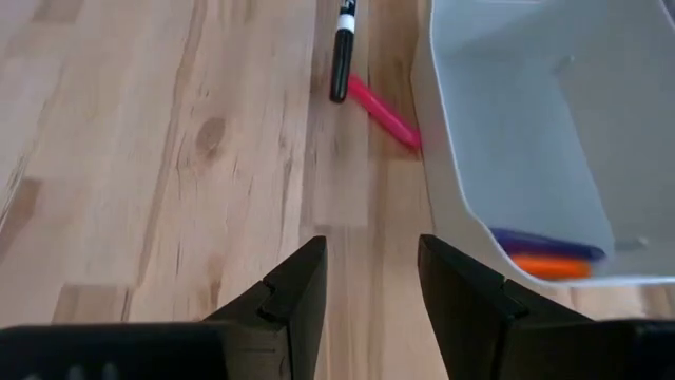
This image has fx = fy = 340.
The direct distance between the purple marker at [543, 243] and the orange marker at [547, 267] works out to 0.7 inches.
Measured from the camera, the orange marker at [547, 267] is 8.2 inches away.
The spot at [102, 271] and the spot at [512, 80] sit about 12.5 inches from each other.
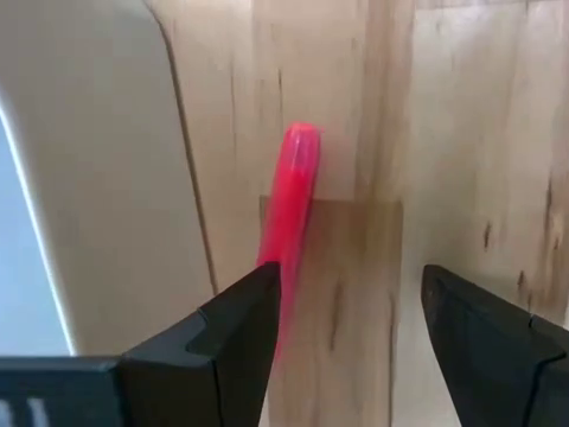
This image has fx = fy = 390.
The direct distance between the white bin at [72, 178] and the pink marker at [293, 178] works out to 2.1 inches.
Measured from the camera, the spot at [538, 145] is 3.4 inches away.
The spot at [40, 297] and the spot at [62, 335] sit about 0.7 inches from each other.
